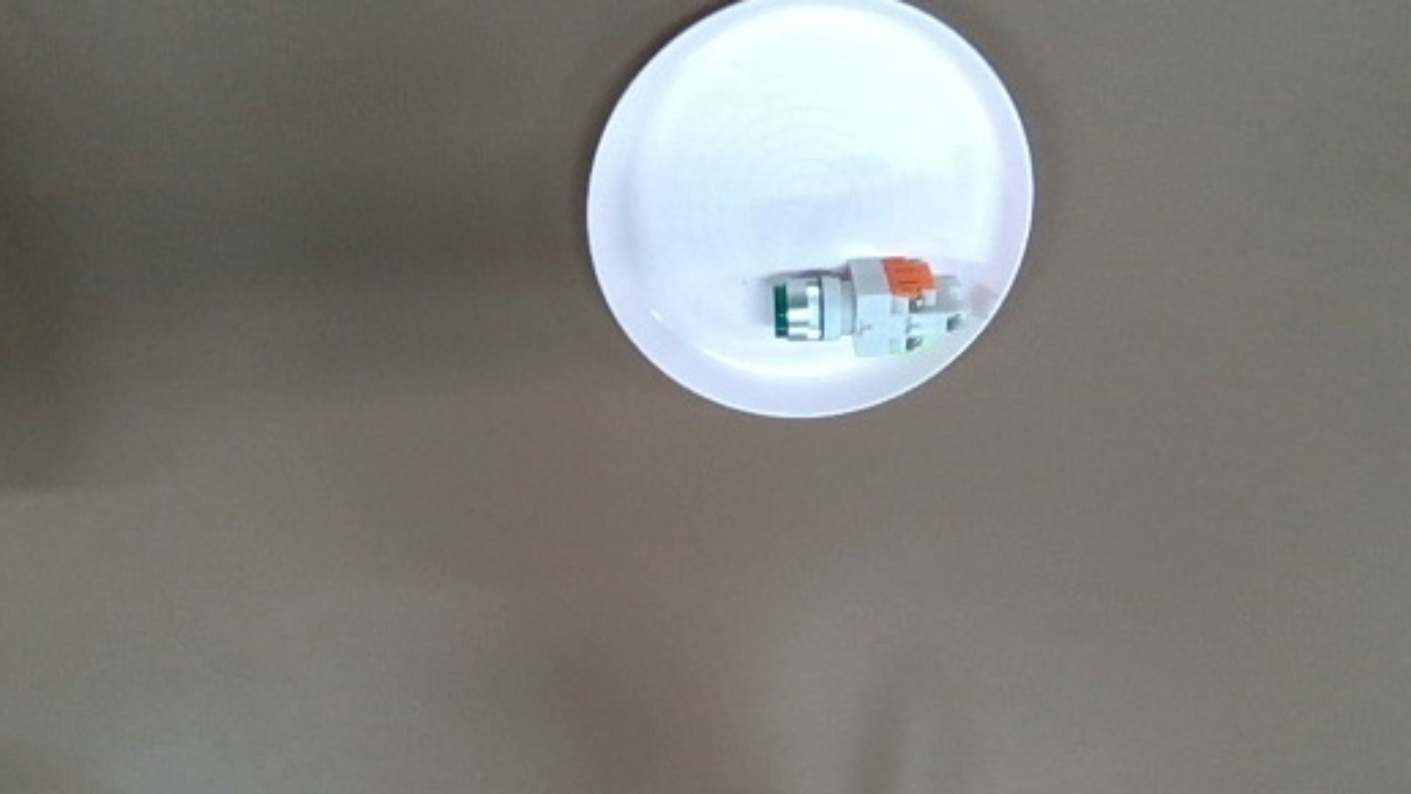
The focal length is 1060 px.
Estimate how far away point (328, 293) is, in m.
0.475
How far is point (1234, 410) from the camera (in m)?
0.516
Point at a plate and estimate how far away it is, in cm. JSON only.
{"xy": [814, 129], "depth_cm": 42.8}
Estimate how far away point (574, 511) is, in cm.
55.0
